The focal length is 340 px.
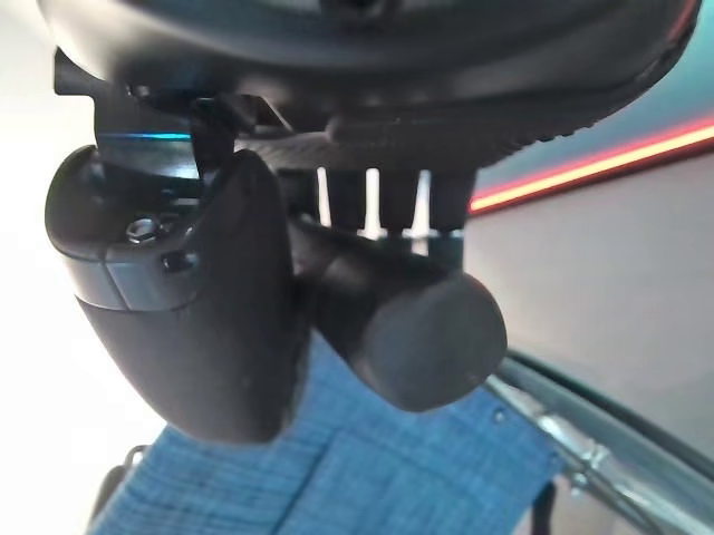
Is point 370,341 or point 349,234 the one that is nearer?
point 370,341

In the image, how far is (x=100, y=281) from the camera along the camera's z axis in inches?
2.39

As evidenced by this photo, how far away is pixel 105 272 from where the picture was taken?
6.0cm

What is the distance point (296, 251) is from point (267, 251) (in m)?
0.02

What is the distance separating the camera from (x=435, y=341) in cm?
7.3

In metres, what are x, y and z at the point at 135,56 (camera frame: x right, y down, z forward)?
(-0.032, -0.032, 0.049)

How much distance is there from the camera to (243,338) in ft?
0.25

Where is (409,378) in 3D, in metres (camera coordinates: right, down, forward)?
(0.012, 0.022, 0.074)

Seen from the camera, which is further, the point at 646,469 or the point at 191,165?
the point at 646,469

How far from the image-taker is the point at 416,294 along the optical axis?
0.07 metres

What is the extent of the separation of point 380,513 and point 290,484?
7.1 cm

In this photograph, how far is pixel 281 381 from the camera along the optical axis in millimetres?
88

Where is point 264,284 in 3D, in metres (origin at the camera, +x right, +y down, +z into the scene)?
(-0.022, 0.001, 0.080)

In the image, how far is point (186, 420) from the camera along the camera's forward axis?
3.17 inches

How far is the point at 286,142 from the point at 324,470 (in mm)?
156

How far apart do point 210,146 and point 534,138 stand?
0.06 metres

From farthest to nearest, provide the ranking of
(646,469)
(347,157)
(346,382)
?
(646,469) > (346,382) > (347,157)

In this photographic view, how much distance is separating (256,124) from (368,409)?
15.0 cm

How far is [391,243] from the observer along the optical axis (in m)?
0.11

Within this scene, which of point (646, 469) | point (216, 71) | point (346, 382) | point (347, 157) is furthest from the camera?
point (646, 469)

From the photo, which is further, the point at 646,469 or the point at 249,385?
the point at 646,469

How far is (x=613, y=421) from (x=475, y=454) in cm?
16.6

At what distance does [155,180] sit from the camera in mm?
62
